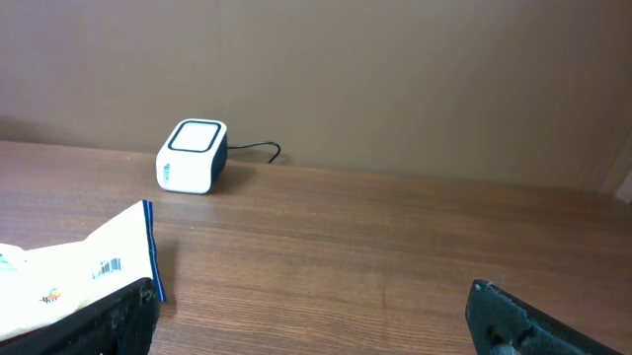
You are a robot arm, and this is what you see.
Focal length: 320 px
Q: A person stands across from the camera looking straight at it. To that person, is the white pouch on the right or left side of the white scanner?
A: right
Q: When listing objects in order starting from the image's right edge, does the white scanner come before or after the gripper?
A: after
Q: Would the printed barcode need a longer hook than the white scanner to pull it in to the camera?
A: no
Q: If you slide a sheet of paper up over the printed photo from its bottom edge, which of the white scanner or the printed barcode gets hidden first?
A: the printed barcode
